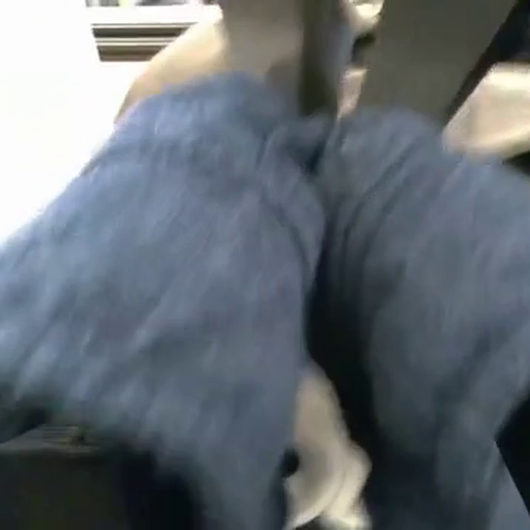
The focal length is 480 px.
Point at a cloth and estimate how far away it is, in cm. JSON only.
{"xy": [114, 329], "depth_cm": 5.8}
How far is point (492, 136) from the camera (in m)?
0.226
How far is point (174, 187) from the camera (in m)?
0.070
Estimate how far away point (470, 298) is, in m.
0.067
